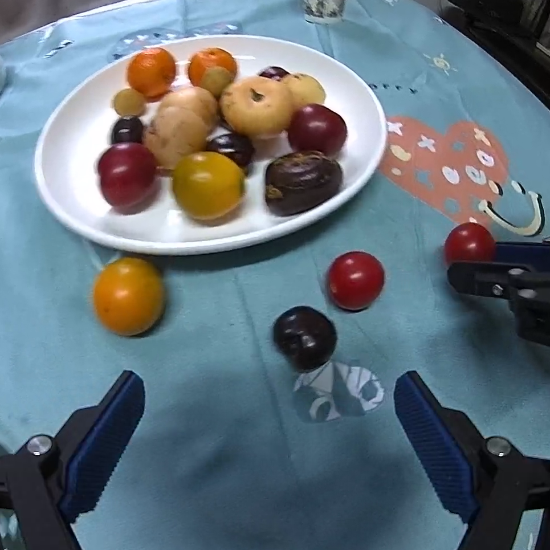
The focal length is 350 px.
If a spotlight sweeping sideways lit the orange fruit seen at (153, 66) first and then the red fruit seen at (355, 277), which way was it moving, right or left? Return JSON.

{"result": "right"}

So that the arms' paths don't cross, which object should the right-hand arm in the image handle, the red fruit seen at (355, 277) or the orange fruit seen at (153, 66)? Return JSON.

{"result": "the red fruit"}

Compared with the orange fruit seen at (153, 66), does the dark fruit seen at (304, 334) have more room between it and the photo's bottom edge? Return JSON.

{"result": "no"}

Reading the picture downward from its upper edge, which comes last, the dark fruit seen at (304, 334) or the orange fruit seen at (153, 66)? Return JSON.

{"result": "the dark fruit"}

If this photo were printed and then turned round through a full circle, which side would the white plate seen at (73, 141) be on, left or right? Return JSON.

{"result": "left"}

